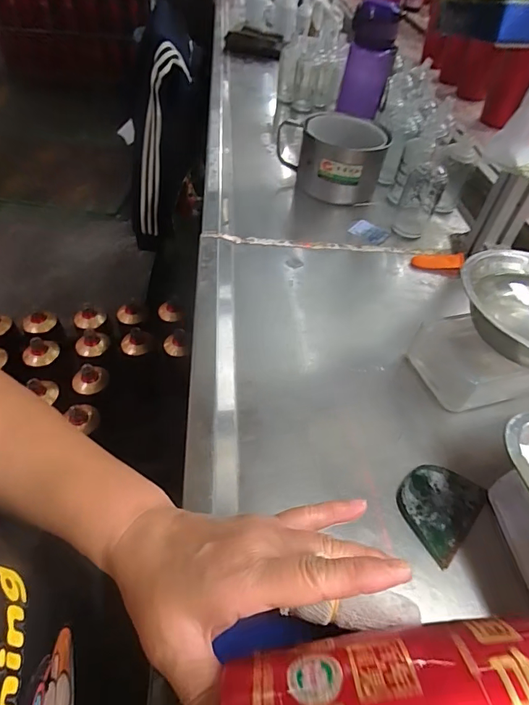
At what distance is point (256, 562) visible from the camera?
0.21m

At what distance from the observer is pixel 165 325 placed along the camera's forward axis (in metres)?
1.05

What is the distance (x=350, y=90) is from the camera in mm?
767

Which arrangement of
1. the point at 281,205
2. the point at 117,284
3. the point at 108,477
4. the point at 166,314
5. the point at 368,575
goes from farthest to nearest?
1. the point at 117,284
2. the point at 166,314
3. the point at 281,205
4. the point at 108,477
5. the point at 368,575

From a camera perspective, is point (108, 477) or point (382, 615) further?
point (108, 477)

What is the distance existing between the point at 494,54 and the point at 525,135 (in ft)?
2.32

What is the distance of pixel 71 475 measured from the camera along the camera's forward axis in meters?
0.27

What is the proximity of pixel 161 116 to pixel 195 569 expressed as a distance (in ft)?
3.56

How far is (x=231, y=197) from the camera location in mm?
787

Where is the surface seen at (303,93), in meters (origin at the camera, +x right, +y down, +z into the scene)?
(0.086, -0.578, 0.957)

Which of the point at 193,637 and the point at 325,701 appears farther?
the point at 193,637

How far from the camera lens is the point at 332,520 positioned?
26.6 cm

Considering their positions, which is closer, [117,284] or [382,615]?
[382,615]

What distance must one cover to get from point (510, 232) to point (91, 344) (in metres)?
0.84

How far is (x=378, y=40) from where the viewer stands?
0.69 meters

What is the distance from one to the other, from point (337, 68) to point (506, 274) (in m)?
0.70

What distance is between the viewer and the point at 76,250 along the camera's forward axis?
1.50m

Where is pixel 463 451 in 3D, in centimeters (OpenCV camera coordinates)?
(20.0, 10.0, 43.3)

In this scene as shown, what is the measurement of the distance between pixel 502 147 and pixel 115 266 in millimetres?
1235

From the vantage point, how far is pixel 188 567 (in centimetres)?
21.8

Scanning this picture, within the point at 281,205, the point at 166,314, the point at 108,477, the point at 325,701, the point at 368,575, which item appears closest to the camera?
the point at 325,701

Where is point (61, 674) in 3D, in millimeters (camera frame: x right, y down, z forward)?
(-122, 193, 257)

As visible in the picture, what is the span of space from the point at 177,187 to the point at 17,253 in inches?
25.51
